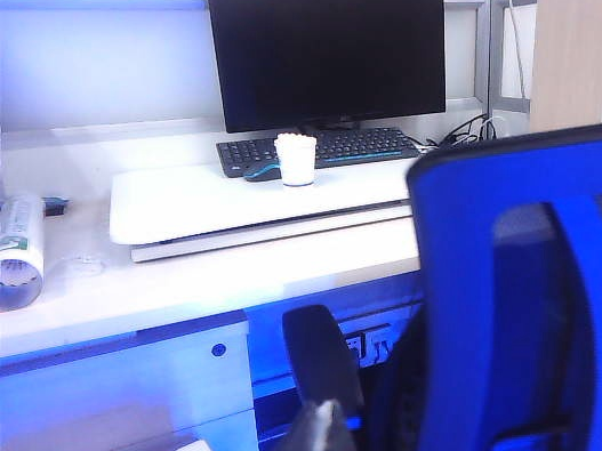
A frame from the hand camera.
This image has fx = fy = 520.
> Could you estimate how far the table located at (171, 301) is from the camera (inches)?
approximately 27 inches
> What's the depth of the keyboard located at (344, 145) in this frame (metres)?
approximately 1.18 metres
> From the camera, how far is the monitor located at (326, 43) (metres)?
approximately 1.15 metres
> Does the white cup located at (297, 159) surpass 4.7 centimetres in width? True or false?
true
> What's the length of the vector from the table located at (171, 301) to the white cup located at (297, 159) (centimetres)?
approximately 37 centimetres
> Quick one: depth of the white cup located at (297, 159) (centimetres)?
approximately 96 centimetres
